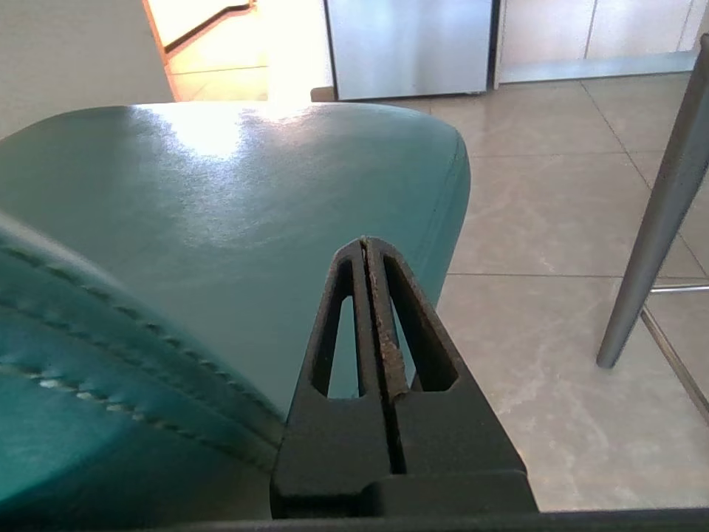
[INFO] estimated depth of the surface at column 616, row 491: 72 cm.
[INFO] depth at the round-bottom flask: Round-bottom flask not found.
[INFO] the grey stool leg observed depth: 67 cm.
[INFO] depth reading for the surface at column 573, row 459: 77 cm.
